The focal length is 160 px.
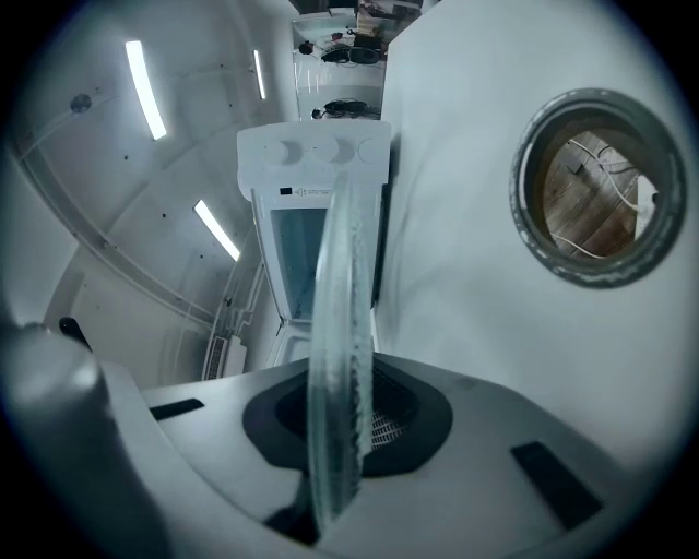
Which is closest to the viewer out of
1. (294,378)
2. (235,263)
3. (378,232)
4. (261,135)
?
(294,378)

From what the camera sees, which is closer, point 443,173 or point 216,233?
point 443,173

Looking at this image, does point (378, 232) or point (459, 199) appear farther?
point (378, 232)

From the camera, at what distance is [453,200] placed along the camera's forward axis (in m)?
0.093

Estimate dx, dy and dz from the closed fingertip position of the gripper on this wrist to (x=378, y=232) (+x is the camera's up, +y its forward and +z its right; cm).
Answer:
(13.6, 19.0, 5.6)

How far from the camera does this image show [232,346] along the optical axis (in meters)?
2.376

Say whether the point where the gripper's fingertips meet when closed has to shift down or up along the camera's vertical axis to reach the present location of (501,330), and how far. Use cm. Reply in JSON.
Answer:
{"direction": "up", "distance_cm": 2.8}

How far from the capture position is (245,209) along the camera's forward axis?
3.331m

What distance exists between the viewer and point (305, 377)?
0.073m

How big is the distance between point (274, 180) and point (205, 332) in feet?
11.000

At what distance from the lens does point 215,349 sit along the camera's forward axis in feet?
6.988

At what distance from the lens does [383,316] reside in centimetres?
32.8

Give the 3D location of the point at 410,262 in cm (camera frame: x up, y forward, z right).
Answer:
(1.6, 18.7, 6.9)

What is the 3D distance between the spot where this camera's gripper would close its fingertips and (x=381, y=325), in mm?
254

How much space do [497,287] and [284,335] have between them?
1.354 ft

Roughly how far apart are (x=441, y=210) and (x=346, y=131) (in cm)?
18.9

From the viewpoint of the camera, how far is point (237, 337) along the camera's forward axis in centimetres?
254.3

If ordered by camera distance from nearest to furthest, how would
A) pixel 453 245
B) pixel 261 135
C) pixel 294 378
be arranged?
1. pixel 294 378
2. pixel 453 245
3. pixel 261 135

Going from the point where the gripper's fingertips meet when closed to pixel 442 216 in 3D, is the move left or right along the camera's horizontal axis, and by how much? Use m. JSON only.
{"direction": "right", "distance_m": 0.075}

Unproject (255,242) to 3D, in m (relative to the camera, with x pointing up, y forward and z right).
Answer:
(0.750, 3.332, -2.159)

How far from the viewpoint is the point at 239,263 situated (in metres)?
2.873

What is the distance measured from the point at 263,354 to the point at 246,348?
369mm

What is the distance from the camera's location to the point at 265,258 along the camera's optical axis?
1.052 ft

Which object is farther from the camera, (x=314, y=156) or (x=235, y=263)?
(x=235, y=263)

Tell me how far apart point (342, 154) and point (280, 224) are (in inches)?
7.12

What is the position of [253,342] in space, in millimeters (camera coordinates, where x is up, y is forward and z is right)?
(-1316, 2877, -1951)

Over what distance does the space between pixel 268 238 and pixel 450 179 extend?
31.1cm
